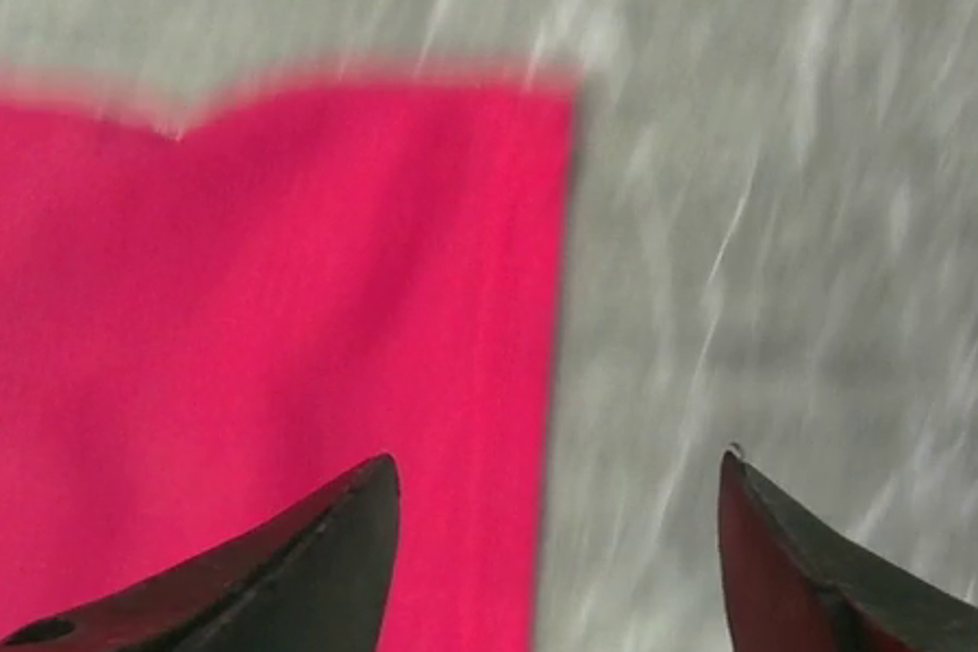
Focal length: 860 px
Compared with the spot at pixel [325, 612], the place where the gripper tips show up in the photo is higher.
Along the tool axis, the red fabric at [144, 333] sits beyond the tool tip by 6.9 cm.
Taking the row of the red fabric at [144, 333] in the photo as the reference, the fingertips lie below it.
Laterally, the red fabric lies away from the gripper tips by 11.1 cm to the left.
